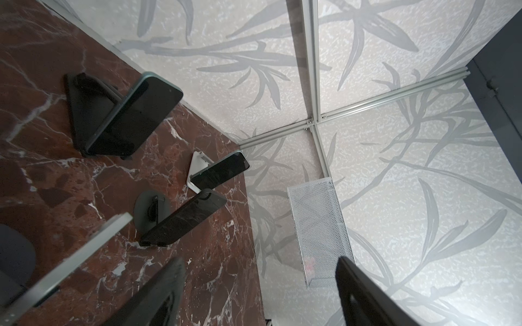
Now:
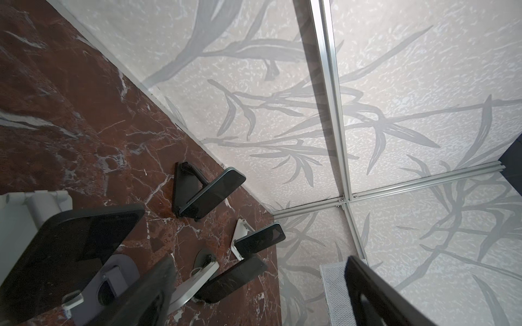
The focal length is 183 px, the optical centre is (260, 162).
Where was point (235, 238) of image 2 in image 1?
[191, 173]
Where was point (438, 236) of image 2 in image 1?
[396, 148]
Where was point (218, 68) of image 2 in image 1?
out of view
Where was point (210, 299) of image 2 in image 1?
[164, 242]
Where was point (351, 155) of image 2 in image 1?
[323, 64]
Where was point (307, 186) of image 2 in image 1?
[273, 109]
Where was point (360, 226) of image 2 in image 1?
[327, 147]
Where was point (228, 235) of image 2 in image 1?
[182, 170]
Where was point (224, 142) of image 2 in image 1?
[153, 47]
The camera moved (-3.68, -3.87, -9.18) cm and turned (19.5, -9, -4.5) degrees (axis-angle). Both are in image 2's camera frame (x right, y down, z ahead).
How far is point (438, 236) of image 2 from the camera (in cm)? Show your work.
In image 1: (396, 148)
Lens distortion: small
Without the rotation = (396, 148) rotated by (-19.5, 9, 4.5) degrees = (454, 229)
Disparity in x = 454 - 438 = 16 px
Pixels from centre = 454 - 260 = 194 px
Depth = (focal length * move right - pixels from centre * move ahead) / disparity = (183 * (-3.68) - 194 * (-9.18)) / 16 = (-673.44 - (-1780.92)) / 16 = 1107.48 / 16 = 69.2 cm
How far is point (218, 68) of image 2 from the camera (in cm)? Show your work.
In image 1: out of view, so can't triangulate
Depth by eye ~ 41.4 cm
